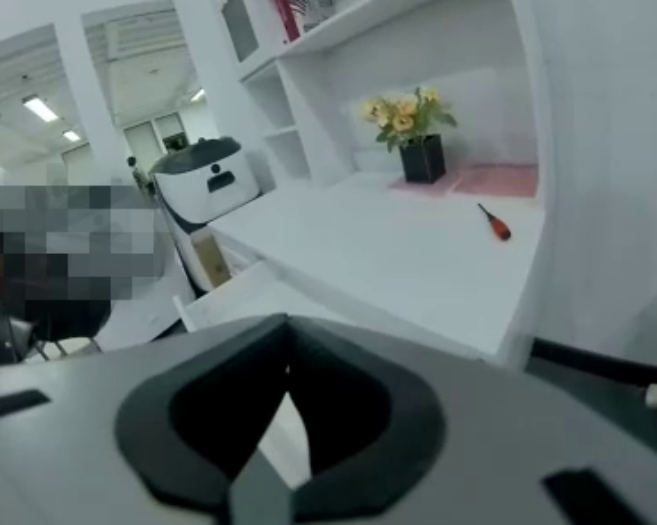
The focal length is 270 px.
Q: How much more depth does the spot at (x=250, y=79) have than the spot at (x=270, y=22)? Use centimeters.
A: 22.0 centimetres
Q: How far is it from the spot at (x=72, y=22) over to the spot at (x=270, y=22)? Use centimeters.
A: 180.9 centimetres
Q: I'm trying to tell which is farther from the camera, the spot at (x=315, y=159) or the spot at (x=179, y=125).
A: the spot at (x=179, y=125)
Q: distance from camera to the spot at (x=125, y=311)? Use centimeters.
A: 119.9 centimetres
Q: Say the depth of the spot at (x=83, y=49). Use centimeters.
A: 102.8 centimetres
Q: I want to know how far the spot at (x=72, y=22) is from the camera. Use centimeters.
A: 87.5 centimetres
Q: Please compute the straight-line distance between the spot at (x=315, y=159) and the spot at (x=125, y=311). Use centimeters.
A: 121.8 centimetres
